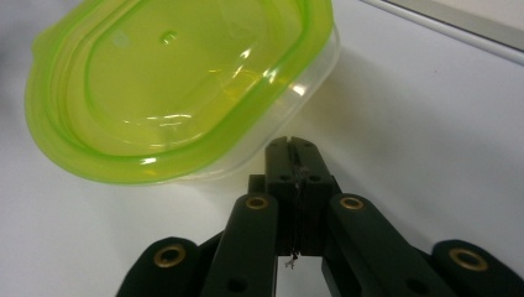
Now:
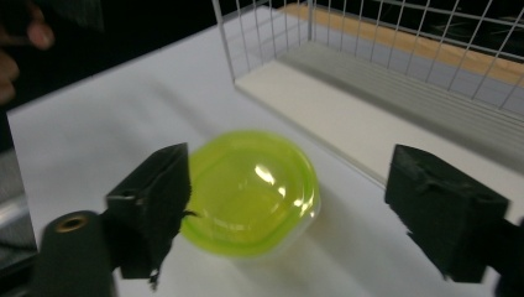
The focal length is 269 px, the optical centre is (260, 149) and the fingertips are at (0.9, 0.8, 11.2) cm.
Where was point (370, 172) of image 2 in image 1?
[432, 9]
